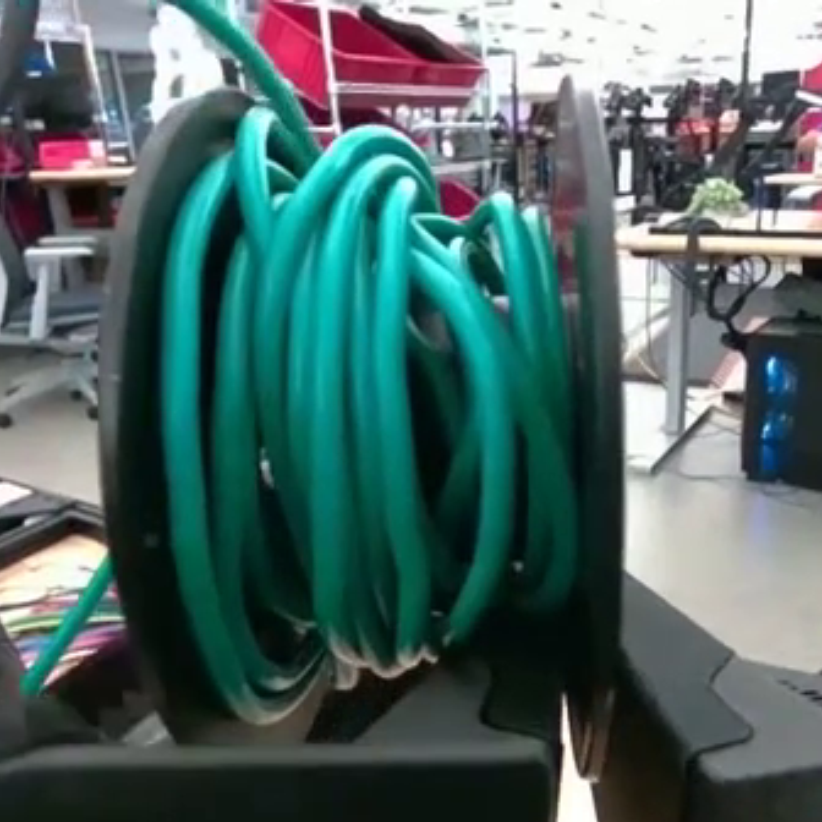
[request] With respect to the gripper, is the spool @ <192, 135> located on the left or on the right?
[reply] left
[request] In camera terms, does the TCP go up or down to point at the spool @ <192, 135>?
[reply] up
